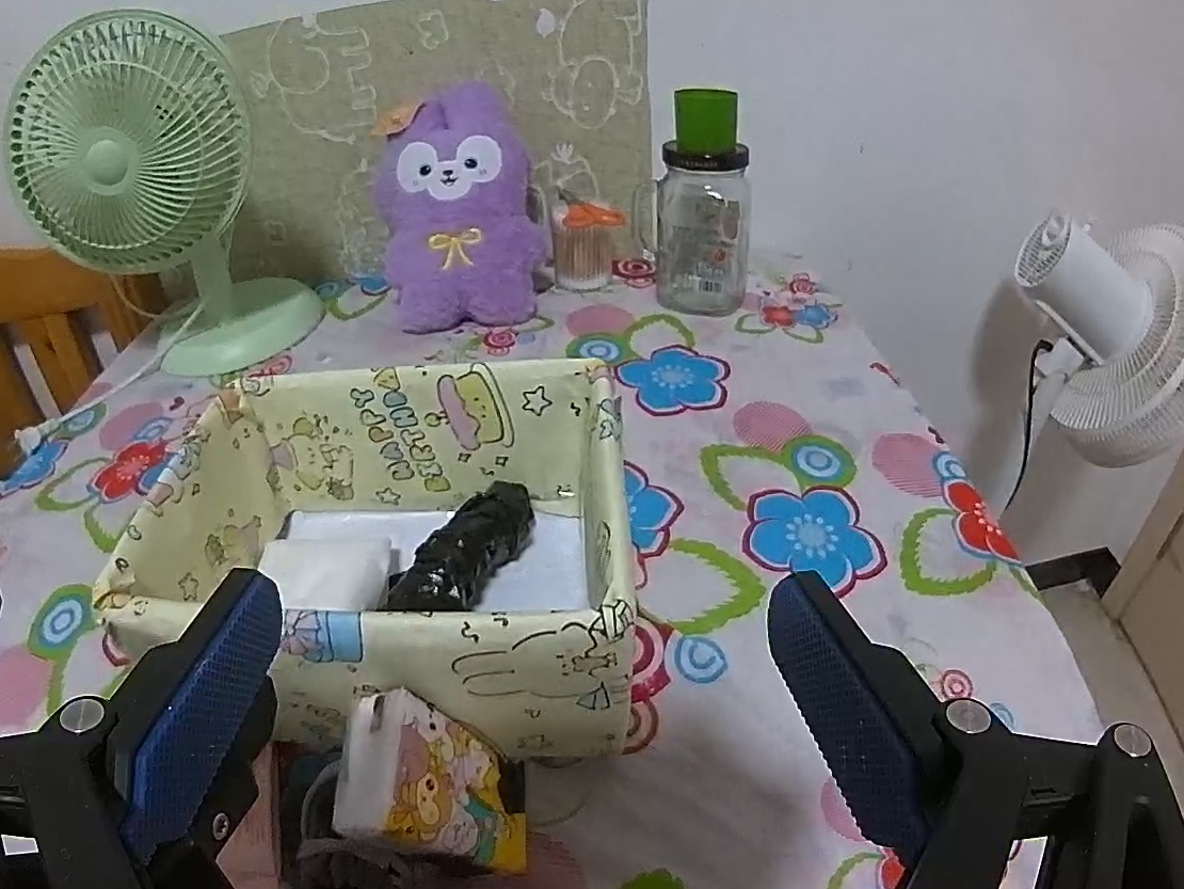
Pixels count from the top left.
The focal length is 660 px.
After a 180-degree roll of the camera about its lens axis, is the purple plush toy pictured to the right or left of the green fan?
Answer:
left
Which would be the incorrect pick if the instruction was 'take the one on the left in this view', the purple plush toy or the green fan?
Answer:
the purple plush toy
